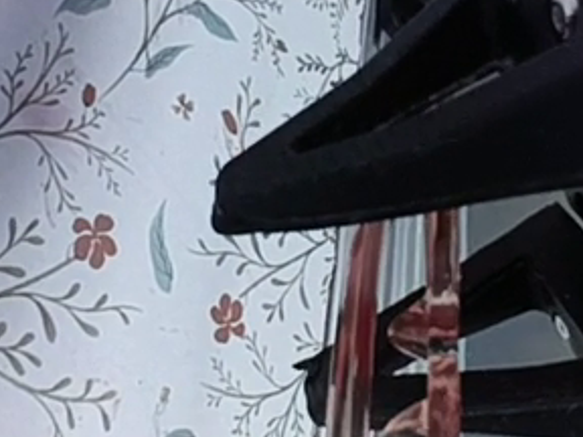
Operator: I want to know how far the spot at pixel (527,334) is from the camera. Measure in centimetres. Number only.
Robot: 48.3
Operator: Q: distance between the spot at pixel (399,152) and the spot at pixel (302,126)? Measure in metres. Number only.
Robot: 0.024
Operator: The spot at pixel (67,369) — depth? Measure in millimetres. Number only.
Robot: 196
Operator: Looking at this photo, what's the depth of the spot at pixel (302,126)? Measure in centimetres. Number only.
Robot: 11.5
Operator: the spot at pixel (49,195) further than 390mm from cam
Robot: nope
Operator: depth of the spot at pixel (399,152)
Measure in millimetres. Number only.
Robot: 96
